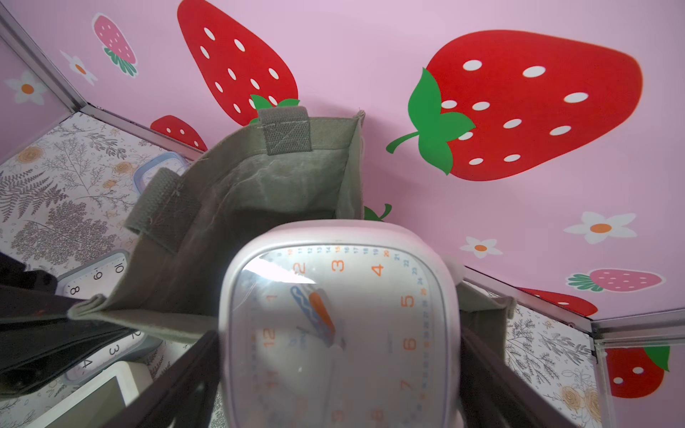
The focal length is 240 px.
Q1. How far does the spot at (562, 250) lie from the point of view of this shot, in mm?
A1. approximately 353 mm

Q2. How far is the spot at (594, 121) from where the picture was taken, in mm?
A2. approximately 224 mm

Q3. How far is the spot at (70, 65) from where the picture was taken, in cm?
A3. approximately 47.9 cm

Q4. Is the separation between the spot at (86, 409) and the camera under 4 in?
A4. no

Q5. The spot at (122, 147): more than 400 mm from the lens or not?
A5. yes

